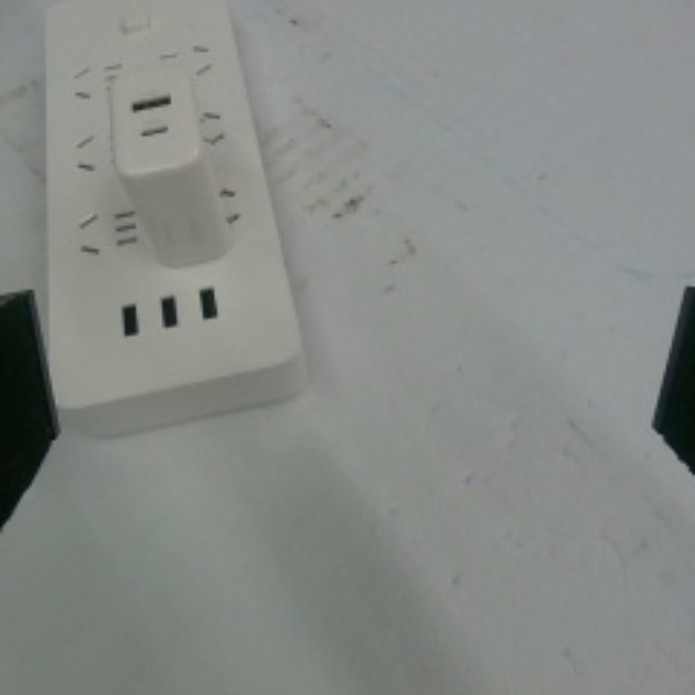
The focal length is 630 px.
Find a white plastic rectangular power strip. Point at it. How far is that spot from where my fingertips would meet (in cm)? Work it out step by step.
Where the fingertips would meet: at (353, 383), depth ≈ 11.2 cm
White plastic rectangular power strip: at (175, 325), depth ≈ 21.8 cm
Forward = object depth - fingertip depth = 21.8 - 11.2 = 10.6 cm
Right of the fingertips ≈ -5.3 cm
Down from the fingertips ≈ -1.4 cm
Distance = sqrt(forward^2 + right^2 + down^2) = sqrt(10.6^2 + (-5.3)^2 + (-1.4)^2) = 11.9 cm
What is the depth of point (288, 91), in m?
0.306
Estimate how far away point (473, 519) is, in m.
0.212
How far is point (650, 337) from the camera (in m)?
0.237
